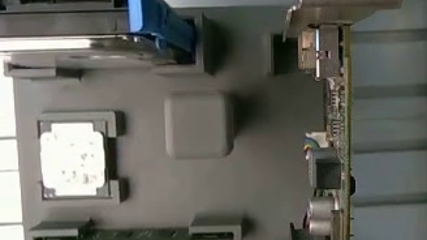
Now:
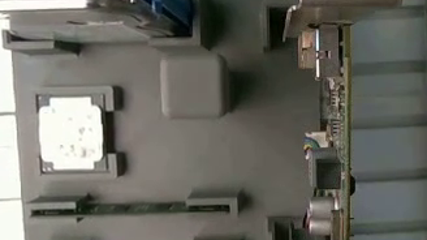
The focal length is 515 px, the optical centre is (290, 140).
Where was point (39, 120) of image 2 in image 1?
[41, 146]
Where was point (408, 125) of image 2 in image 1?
[412, 149]
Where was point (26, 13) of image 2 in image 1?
[28, 53]
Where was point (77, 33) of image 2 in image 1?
[79, 60]
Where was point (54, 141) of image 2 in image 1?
[55, 167]
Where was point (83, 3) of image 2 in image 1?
[86, 43]
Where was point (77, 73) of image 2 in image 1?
[79, 99]
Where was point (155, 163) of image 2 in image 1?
[158, 188]
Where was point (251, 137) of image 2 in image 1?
[255, 162]
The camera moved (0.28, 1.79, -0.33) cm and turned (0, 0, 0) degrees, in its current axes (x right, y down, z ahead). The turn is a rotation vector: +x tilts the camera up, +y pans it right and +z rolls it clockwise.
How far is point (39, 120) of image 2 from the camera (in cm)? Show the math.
Same point in image 1: (41, 146)
Lens distortion: small
With the camera's turn undone = (41, 146) rotated by (0, 0, 0) degrees = (41, 146)
Parallax in y = 146 − 120 = 26 px
Pixels from centre = 146 − 140 = 6 px
Depth = (focal length × move down − pixels from centre × move ahead) ÷ parallax = (515 × 1.79 − 6 × (-0.33)) ÷ 26 = (921.85 − (-1.98)) ÷ 26 = 923.83 ÷ 26 = 35.5 cm
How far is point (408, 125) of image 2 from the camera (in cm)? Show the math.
Same point in image 1: (412, 149)
Lens distortion: small
With the camera's turn undone = (412, 149) rotated by (0, 0, 0) degrees = (412, 149)
Parallax in y = 149 − 125 = 24 px
Pixels from centre = 149 − 140 = 9 px
Depth = (focal length × move down − pixels from centre × move ahead) ÷ parallax = (515 × 1.79 − 9 × (-0.33)) ÷ 24 = (921.85 − (-2.97)) ÷ 24 = 924.82 ÷ 24 = 38.5 cm
